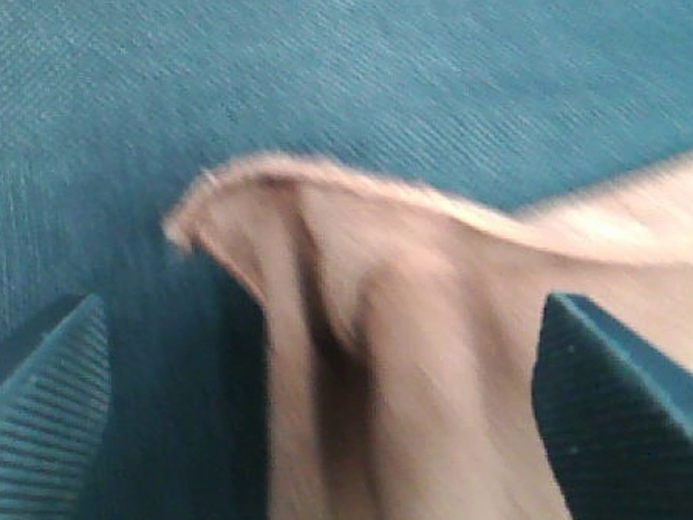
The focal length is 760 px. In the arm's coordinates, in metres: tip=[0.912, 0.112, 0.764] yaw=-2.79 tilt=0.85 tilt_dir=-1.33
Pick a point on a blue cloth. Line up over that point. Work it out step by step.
Blue cloth: pixel (503, 8)
Spot straight below the gripper: (299, 382)
Offset right in the picture ≈ 0.052 m
Offset up in the picture ≈ 0.098 m
Picture right, in the arm's axes = (cos(yaw), sin(yaw)) = (cos(-2.79), sin(-2.79)) = (-0.939, -0.344)
Picture up, in the arm's axes = (-sin(yaw), cos(yaw)) = (0.344, -0.939)
Move = offset right * picture right + offset up * picture up = 0.052 * (-0.939, -0.344) + 0.098 * (0.344, -0.939) = (-0.015, -0.110) m
Goal = tip + move = (0.912, 0.112) + (-0.015, -0.110) = (0.897, 0.002) m
Distance to move = sqrt((-0.015)^2 + (-0.110)^2) = 0.111 m
Lined up to begin with (within 0.02 m)? 0.111 >= 0.02, so no
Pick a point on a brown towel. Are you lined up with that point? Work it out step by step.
Brown towel: pixel (399, 291)
Spot straight below the gripper: (299, 382)
Offset right in the picture ≈ 0.019 m
Offset up in the picture ≈ 0.017 m
Picture right, in the arm's axes = (cos(yaw), sin(yaw)) = (cos(-2.79), sin(-2.79)) = (-0.939, -0.344)
Picture up, in the arm's axes = (-sin(yaw), cos(yaw)) = (0.344, -0.939)
Move = offset right * picture right + offset up * picture up = 0.019 * (-0.939, -0.344) + 0.017 * (0.344, -0.939) = (-0.012, -0.022) m
Goal = tip + move = (0.912, 0.112) + (-0.012, -0.022) = (0.900, 0.090) m
Distance to move = sqrt((-0.012)^2 + (-0.022)^2) = 0.025 m
Lined up (within 0.02 m)? 0.025 >= 0.02, so no
